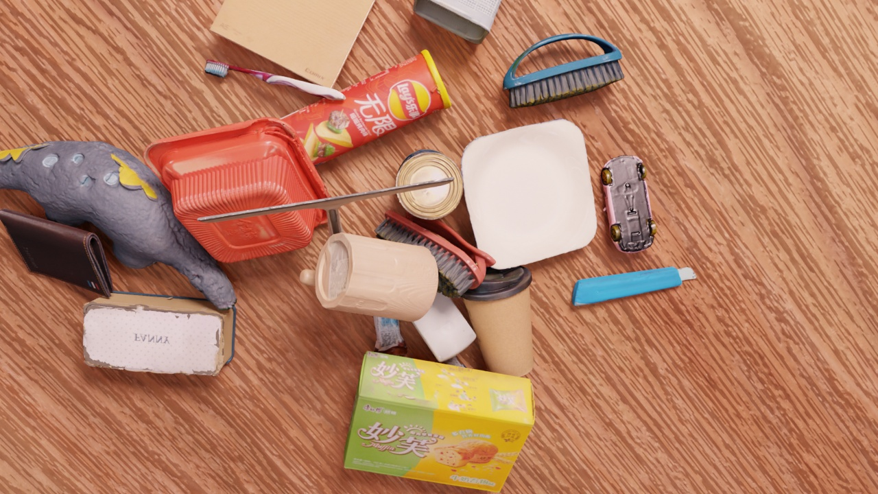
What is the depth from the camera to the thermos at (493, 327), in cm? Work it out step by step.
Edges: (496, 269), (498, 372)
Physical size across the view ≈ 12.8 cm
Size in the image = √((498 - 496)² + (372 - 269)²) = 103 px
Focal length ≈ 630 px
Distance from the camera = focal length · physical size / size in the image = 630 · 12.8 / 103 = 78.3 cm
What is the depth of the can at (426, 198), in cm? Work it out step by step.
Edges: (427, 149), (427, 219)
Physical size across the view ≈ 8.2 cm
Size in the image = 219 - 149 = 70 px
Distance from the camera = focal length · physical size / size in the image = 630 · 8.2 / 70 = 73.8 cm
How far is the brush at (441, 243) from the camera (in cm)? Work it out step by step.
Edges: (385, 213), (482, 282)
Physical size across the view ≈ 14.1 cm
Size in the image = √((482 - 385)² + (282 - 213)²) = 119 px
Distance from the camera = focal length · physical size / size in the image = 630 · 14.1 / 119 = 74.6 cm
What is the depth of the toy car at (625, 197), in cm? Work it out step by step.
Edges: (619, 156), (637, 251)
Physical size across the view ≈ 12.2 cm
Size in the image = √((637 - 619)² + (251 - 156)²) = 97 px
Distance from the camera = focal length · physical size / size in the image = 630 · 12.2 / 97 = 79.2 cm
